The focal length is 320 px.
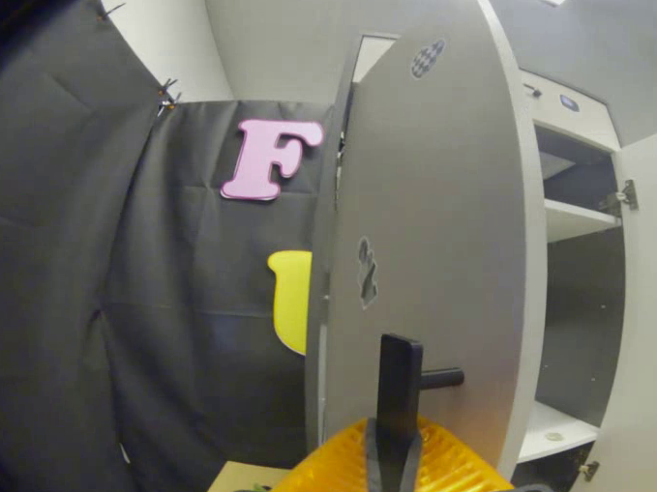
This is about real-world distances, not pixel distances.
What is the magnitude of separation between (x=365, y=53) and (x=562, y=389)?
59.9 cm

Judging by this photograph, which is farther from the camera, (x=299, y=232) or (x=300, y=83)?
(x=300, y=83)

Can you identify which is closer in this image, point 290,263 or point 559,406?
point 559,406

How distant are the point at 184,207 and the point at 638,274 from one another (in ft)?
3.179

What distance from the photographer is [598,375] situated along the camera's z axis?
0.260 m

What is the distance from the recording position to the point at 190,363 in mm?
683

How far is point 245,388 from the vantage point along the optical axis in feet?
2.234

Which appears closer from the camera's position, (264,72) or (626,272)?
(626,272)

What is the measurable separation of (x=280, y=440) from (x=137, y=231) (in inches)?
29.26

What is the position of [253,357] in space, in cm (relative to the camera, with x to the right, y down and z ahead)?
(-19.4, 30.4, 70.7)

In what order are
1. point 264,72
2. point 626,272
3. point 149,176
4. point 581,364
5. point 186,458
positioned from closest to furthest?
point 626,272 → point 581,364 → point 186,458 → point 149,176 → point 264,72

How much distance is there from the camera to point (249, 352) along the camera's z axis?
0.709 m

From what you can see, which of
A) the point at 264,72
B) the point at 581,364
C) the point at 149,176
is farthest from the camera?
the point at 264,72

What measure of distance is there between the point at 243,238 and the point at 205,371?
1.310ft

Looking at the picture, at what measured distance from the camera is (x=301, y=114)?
954 millimetres

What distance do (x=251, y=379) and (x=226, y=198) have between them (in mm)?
537

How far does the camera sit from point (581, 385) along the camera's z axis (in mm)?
291

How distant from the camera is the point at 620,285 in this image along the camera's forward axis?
25.4 centimetres

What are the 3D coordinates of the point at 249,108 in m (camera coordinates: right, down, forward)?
(-0.288, -0.526, 0.937)

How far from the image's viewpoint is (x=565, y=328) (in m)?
0.360

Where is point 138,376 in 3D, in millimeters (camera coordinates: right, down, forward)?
(-540, 375, 658)

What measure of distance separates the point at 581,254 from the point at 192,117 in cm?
114.1

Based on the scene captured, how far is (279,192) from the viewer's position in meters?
0.837
